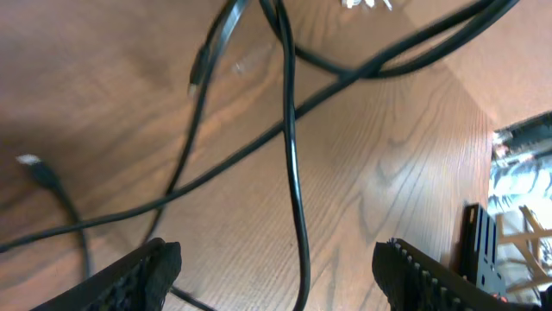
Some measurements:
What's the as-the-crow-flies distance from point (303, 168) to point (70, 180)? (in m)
Roughly 0.223 meters.

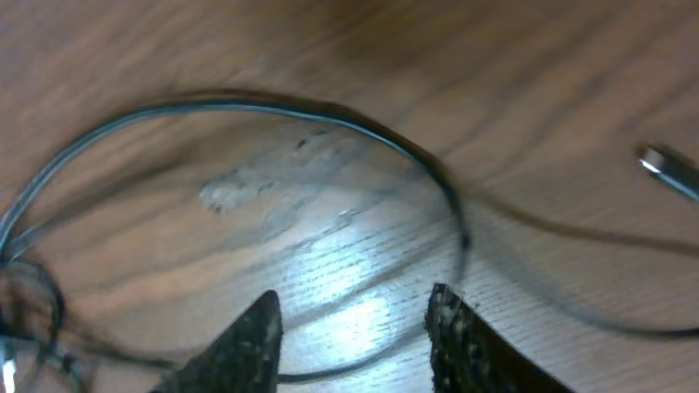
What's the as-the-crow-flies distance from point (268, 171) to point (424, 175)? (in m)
Roughly 0.074 meters.

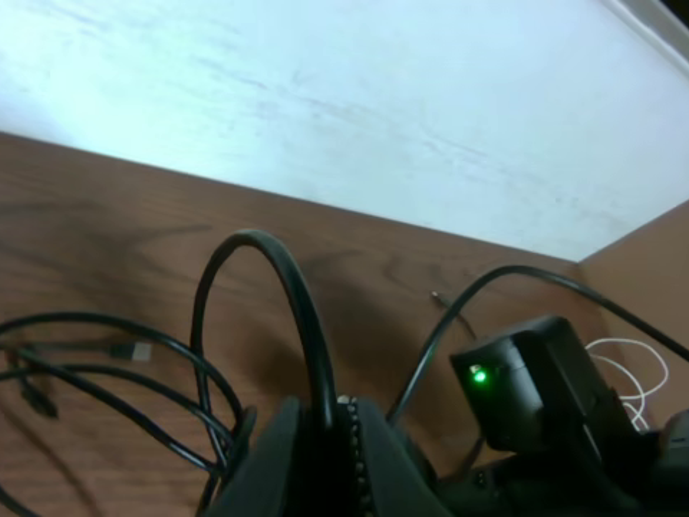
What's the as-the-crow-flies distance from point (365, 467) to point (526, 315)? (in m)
Roughly 0.769 meters.

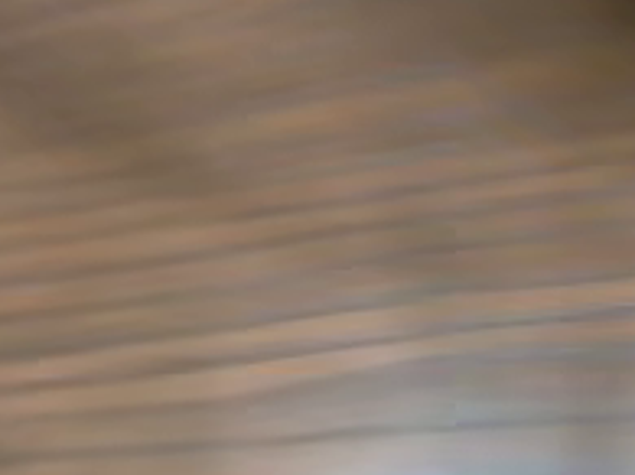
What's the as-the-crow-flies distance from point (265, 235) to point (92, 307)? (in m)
Roughly 0.038 meters.

